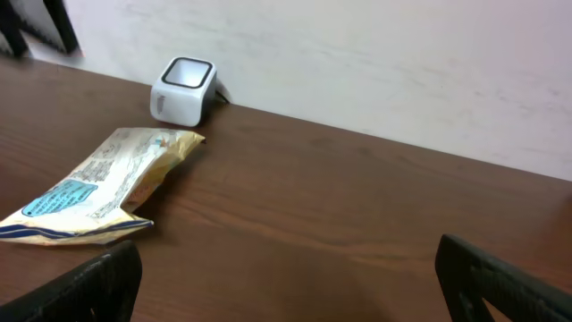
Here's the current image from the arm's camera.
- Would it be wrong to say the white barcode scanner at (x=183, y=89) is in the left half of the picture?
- No
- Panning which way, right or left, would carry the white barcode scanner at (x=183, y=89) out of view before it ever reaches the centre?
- Right
